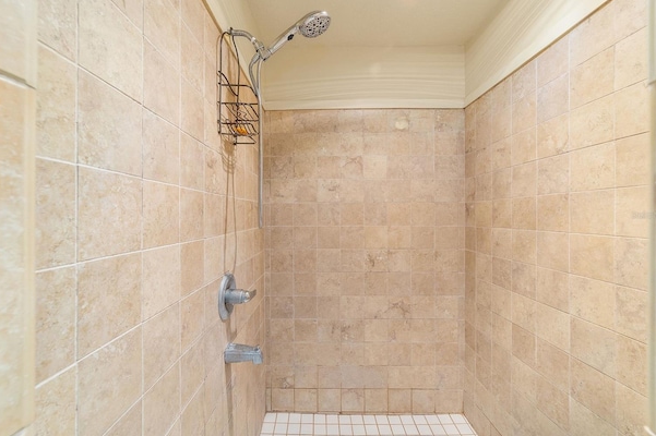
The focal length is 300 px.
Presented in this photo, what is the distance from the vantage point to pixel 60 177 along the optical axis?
1.44 ft

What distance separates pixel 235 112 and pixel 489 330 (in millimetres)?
1741

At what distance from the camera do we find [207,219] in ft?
3.36

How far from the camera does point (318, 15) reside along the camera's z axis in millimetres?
1201

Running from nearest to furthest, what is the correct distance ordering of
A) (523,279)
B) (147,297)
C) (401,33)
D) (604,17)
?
(147,297), (604,17), (523,279), (401,33)

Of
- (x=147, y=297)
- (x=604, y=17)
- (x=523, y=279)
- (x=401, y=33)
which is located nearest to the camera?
(x=147, y=297)

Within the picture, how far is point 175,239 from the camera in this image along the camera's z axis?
0.79 meters

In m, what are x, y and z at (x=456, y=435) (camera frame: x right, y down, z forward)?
(0.75, 1.28, 1.83)

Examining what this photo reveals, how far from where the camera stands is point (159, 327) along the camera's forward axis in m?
0.72

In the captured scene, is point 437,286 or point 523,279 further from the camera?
point 437,286

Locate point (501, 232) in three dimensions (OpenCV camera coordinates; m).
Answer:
(0.91, 0.08, 1.62)

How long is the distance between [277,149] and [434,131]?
1.04 metres

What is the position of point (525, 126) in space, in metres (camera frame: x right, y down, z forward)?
(0.92, -0.42, 1.44)

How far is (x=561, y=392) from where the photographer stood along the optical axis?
121cm

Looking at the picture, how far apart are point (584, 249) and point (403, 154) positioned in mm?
1130

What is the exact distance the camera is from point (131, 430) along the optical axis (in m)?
0.61

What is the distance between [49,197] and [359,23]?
1.80 metres

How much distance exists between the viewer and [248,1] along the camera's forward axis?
5.06 ft

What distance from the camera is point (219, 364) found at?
3.72ft

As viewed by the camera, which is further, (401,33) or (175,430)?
(401,33)

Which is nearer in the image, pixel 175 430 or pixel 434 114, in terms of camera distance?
pixel 175 430

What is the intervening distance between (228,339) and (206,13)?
120cm

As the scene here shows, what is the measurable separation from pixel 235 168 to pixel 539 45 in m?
1.43
